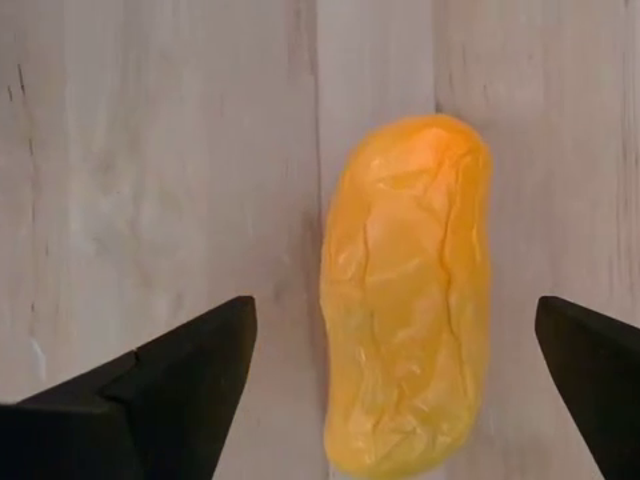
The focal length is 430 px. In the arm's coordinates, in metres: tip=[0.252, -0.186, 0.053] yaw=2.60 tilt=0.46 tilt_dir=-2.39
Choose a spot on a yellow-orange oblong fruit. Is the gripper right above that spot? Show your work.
Yellow-orange oblong fruit: at (407, 350)
Spot straight below the gripper: (390, 315)
Error right in the image ≈ 0.006 m
Error up in the image ≈ -0.009 m
Image right, in the arm's axes = (cos(yaw), sin(yaw)) = (cos(2.60), sin(2.60)) = (-0.857, 0.516)
Image up, in the arm's axes = (-sin(yaw), cos(yaw)) = (-0.516, -0.857)
Move = error right * image right + error up * image up = 0.006 * (-0.857, 0.516) + (-0.009) * (-0.516, -0.857) = (0.000, 0.011) m
Target = tip + move = (0.252, -0.186) + (0.000, 0.011) = (0.252, -0.175) m
Distance to move = sqrt(0.000^2 + 0.011^2) = 0.011 m
Lined up (within 0.02 m)? 0.011 < 0.02, so yes
